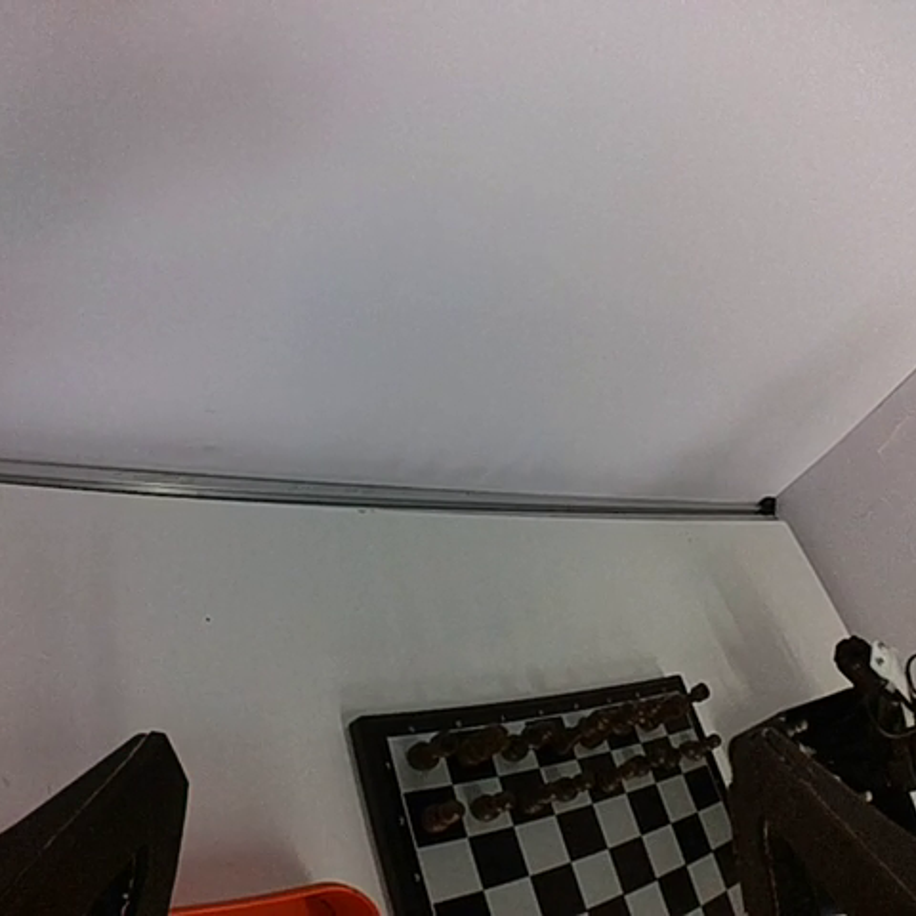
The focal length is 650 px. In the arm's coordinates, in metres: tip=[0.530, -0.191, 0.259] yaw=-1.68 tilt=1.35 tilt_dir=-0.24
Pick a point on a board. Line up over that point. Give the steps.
Board: at (645, 850)
Going straight down, the gripper lands at: (190, 913)
Offset right in the image: about 0.270 m
Offset up in the image: about 0.067 m
Image right, in the arm's axes = (cos(yaw), sin(yaw)) = (cos(-1.68), sin(-1.68)) = (-0.109, -0.994)
Image up, in the arm's axes = (-sin(yaw), cos(yaw)) = (0.994, -0.109)
Move = offset right * image right + offset up * image up = 0.270 * (-0.109, -0.994) + 0.067 * (0.994, -0.109) = (0.037, -0.276) m
Goal = tip + move = (0.530, -0.191) + (0.037, -0.276) = (0.567, -0.467) m
Length of the move = sqrt(0.037^2 + (-0.276)^2) = 0.278 m
Lined up before the move (within 0.02 m)? 0.278 >= 0.02, so no
